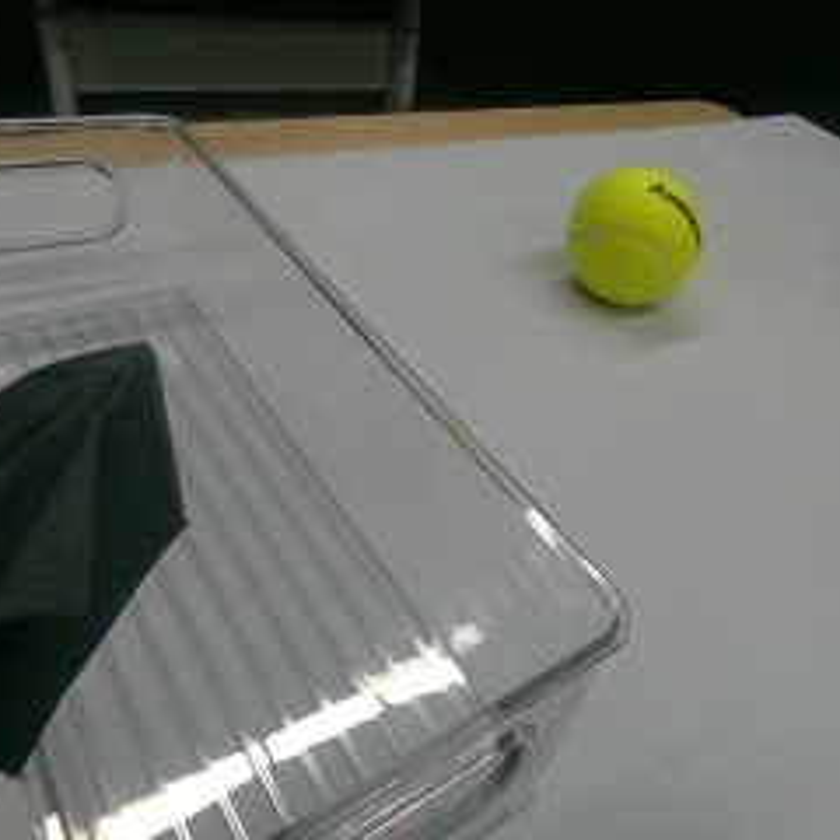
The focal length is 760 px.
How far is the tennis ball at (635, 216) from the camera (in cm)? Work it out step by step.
Real span ≈ 6.2 cm
Edge pixels: (635, 169), (635, 302)
Span in pixels = 302 − 169 = 133 px
Distance from the camera = focal length × real span ÷ span in pixels = 760 × 6.2 ÷ 133 = 35.4 cm
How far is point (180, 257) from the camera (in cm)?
30.5
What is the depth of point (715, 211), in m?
0.511
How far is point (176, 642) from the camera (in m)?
0.200
